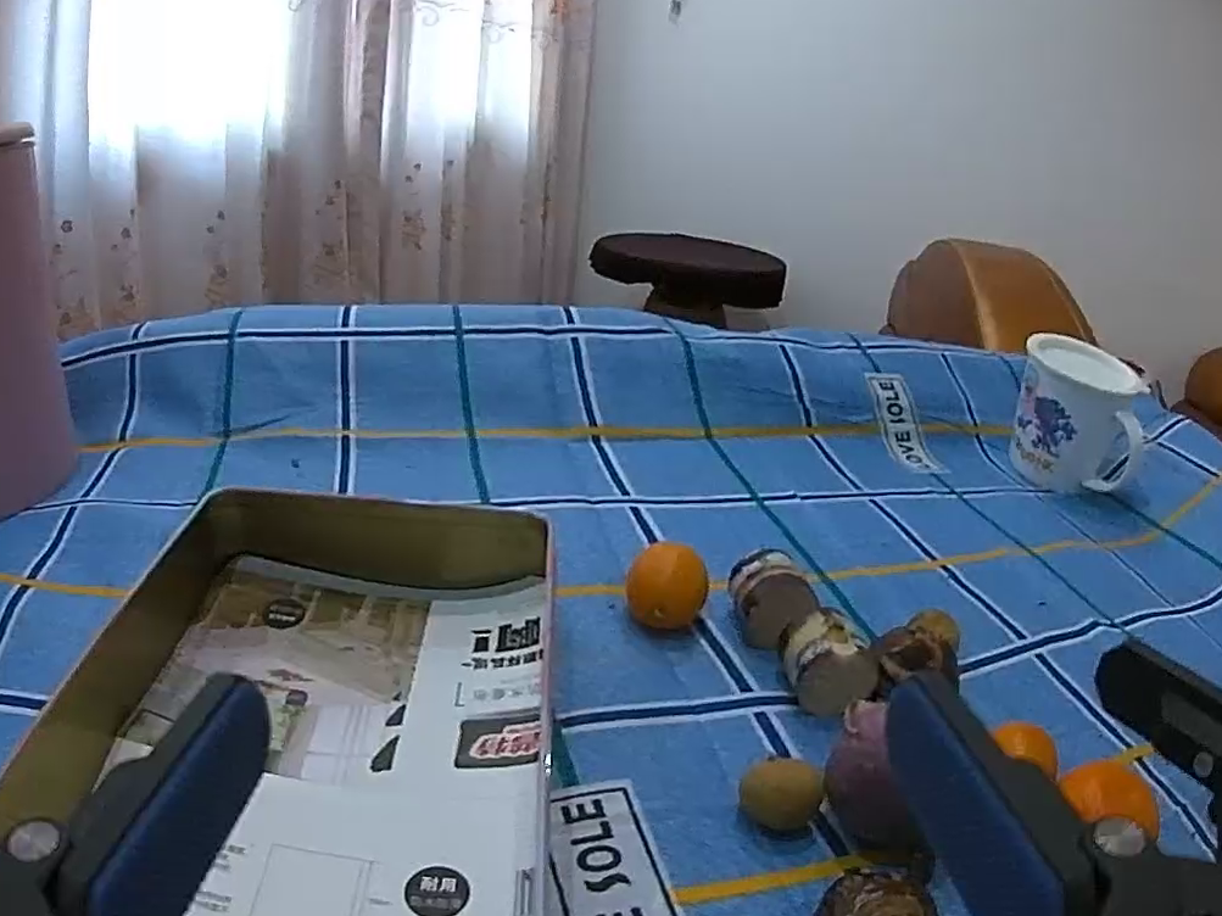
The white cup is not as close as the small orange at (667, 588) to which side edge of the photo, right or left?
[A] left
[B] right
A

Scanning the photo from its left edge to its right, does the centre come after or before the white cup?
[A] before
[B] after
A

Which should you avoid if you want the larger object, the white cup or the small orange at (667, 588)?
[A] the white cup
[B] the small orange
B

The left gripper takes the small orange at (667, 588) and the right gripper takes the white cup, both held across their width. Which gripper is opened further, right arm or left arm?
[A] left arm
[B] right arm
B

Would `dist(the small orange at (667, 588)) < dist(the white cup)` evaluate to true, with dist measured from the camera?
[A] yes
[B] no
A

